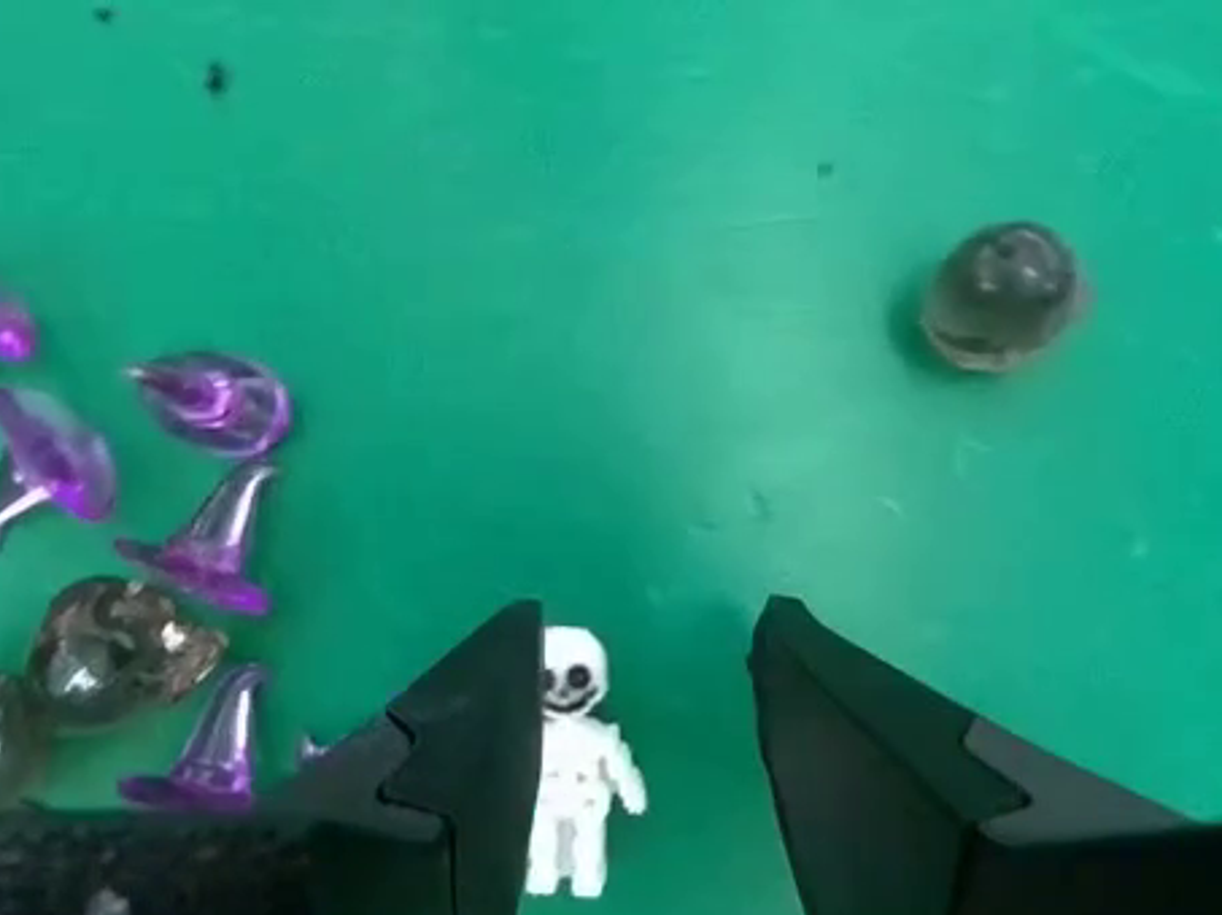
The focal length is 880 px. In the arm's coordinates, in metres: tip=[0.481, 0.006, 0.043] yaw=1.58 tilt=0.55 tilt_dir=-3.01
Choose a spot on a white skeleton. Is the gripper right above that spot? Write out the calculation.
White skeleton: pixel (573, 757)
Spot straight below the gripper: (640, 640)
Offset right in the picture ≈ -0.009 m
Offset up in the picture ≈ -0.016 m
Picture right, in the arm's axes = (cos(yaw), sin(yaw)) = (cos(1.58), sin(1.58)) = (-0.009, 1.000)
Picture up, in the arm's axes = (-sin(yaw), cos(yaw)) = (-1.000, -0.009)
Move = offset right * picture right + offset up * picture up = -0.009 * (-0.009, 1.000) + (-0.016) * (-1.000, -0.009) = (0.016, -0.009) m
Target = tip + move = (0.481, 0.006) + (0.016, -0.009) = (0.497, -0.003) m
Distance to move = sqrt(0.016^2 + (-0.009)^2) = 0.018 m
Lined up (within 0.02 m)? 0.018 < 0.02, so yes
